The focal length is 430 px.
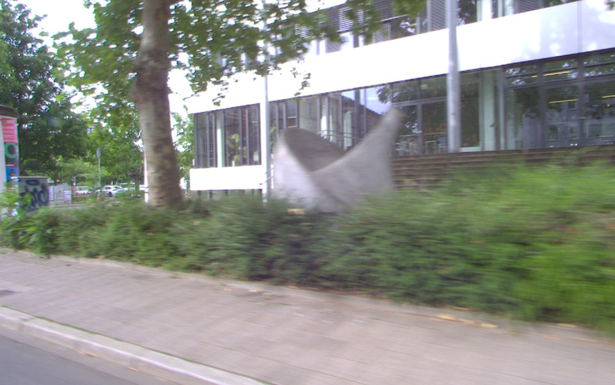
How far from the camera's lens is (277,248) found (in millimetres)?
5375

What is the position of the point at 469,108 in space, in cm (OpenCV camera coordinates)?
(934, -464, 2448)

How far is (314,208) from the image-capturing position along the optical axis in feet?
17.5

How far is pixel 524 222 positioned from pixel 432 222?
2.83ft

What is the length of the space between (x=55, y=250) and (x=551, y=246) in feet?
28.7

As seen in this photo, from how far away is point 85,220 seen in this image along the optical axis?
28.5 ft

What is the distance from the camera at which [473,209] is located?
15.5 feet

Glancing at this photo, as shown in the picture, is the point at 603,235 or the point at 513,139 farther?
the point at 513,139

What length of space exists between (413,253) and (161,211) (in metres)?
4.76

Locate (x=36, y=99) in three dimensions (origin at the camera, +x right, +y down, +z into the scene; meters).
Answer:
(-21.20, -7.02, 34.31)

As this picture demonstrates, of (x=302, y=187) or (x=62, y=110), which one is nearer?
(x=302, y=187)

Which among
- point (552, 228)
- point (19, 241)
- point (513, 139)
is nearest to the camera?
point (552, 228)

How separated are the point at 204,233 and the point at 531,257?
14.0 feet

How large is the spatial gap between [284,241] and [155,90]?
387 centimetres

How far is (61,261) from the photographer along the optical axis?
8.20 meters

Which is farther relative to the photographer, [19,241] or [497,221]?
[19,241]

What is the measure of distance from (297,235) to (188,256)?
2.22 m

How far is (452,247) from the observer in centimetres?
416

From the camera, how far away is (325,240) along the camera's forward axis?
5.03 meters

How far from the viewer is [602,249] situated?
142 inches

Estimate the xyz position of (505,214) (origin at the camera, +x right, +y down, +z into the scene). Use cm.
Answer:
(192, 20, 411)

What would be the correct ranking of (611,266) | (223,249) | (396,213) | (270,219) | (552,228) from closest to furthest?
(611,266) → (552,228) → (396,213) → (270,219) → (223,249)

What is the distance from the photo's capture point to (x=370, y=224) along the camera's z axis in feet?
15.6
